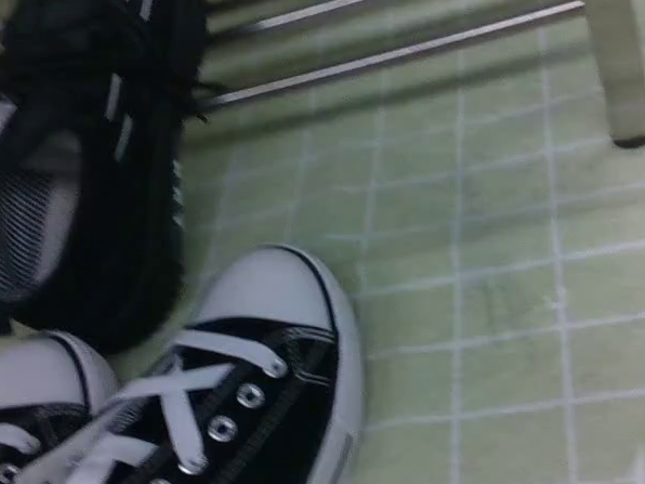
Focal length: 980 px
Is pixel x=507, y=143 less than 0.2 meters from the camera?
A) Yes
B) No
B
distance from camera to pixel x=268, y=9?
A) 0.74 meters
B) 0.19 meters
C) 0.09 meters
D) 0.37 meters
A
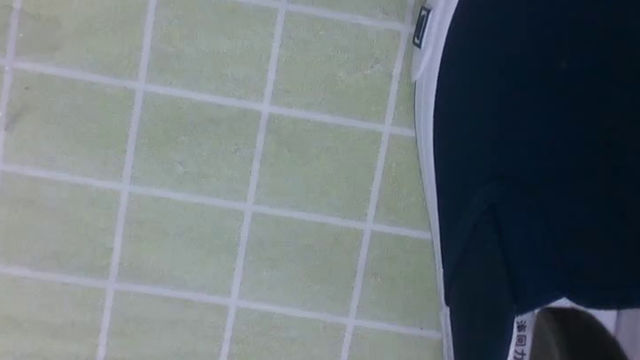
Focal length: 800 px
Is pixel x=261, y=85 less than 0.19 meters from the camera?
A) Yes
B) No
B
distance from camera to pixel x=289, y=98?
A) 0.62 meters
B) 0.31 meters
B
